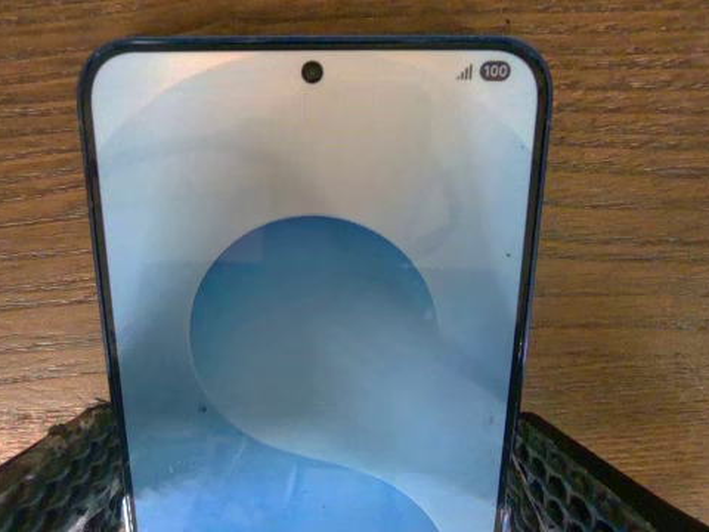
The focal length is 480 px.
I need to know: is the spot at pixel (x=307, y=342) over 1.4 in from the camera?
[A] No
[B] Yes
B

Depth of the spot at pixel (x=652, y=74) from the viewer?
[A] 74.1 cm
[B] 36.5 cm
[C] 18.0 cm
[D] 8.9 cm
D

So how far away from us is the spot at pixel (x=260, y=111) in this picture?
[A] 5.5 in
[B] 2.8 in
B

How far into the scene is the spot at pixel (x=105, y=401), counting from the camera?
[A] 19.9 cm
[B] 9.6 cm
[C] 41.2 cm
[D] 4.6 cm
B

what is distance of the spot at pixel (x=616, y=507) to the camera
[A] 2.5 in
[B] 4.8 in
A

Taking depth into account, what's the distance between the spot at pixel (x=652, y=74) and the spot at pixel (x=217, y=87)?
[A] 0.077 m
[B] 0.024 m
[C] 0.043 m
A

